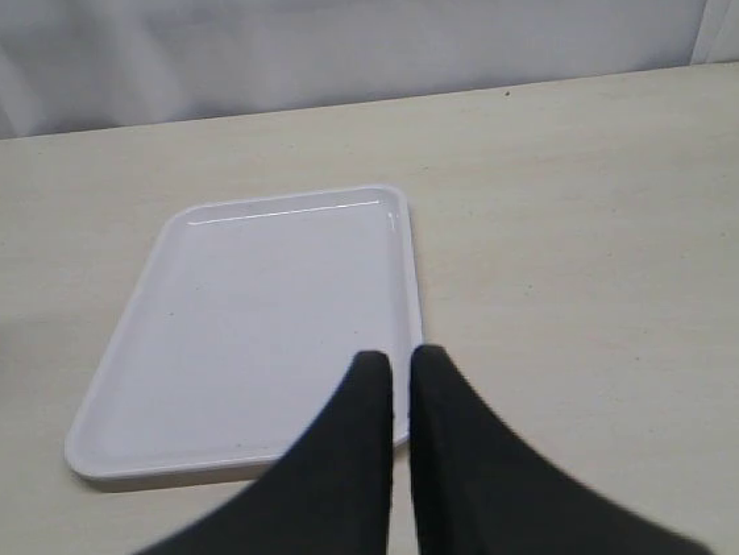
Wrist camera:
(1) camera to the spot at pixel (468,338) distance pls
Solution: Somewhere near 374 mm.
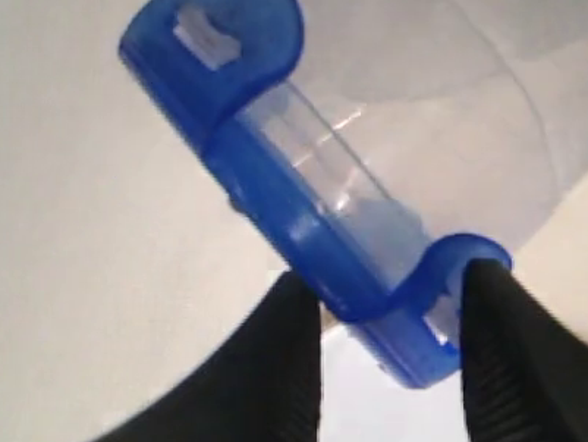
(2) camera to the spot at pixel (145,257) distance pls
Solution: Somewhere near 279 mm.
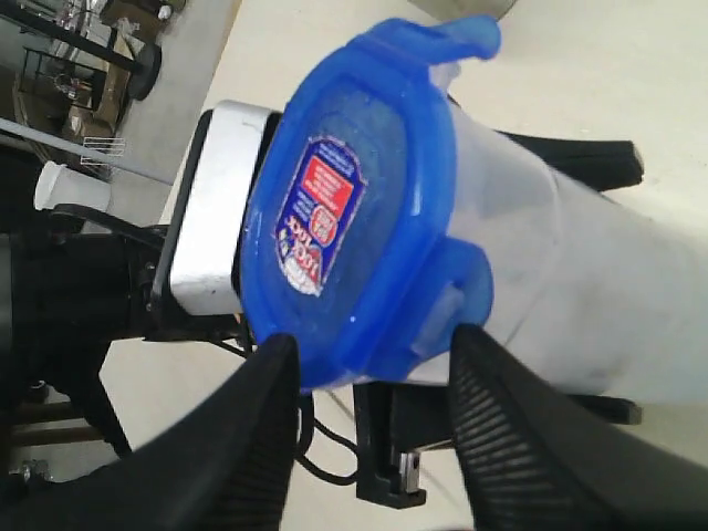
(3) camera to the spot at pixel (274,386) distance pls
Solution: Somewhere near 92 mm.
